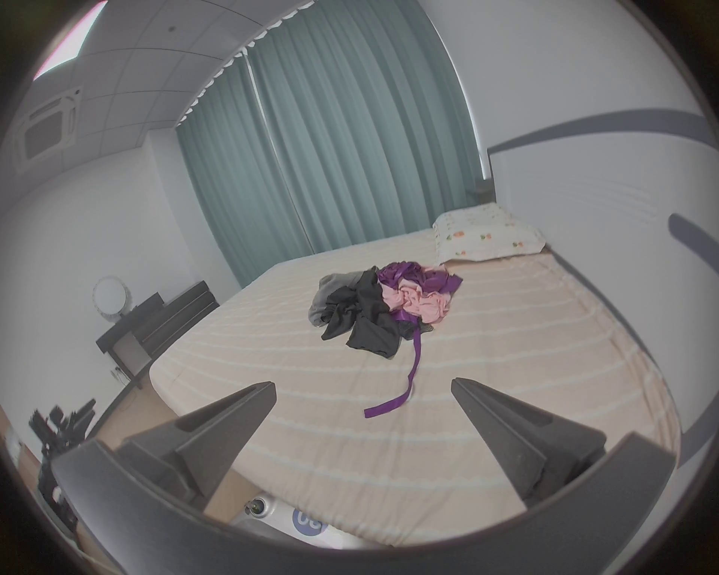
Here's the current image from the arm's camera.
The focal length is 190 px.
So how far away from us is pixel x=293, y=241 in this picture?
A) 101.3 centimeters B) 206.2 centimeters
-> B
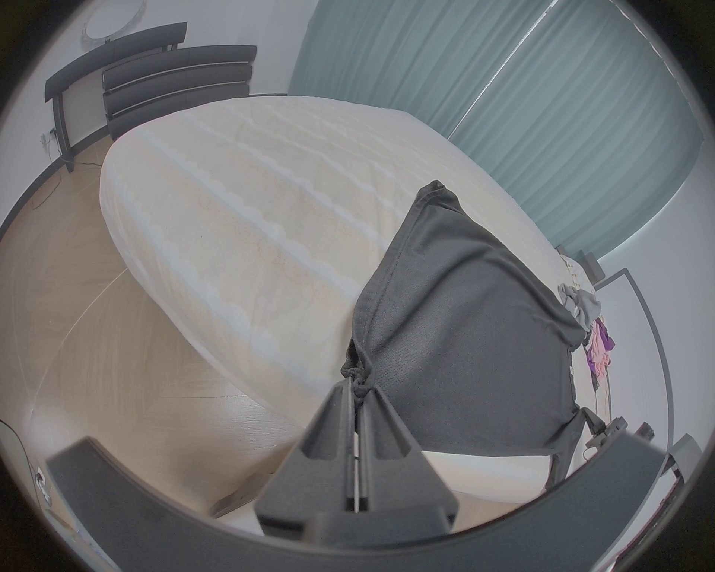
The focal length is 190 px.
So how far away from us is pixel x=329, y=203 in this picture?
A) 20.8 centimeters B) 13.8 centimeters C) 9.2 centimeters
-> A
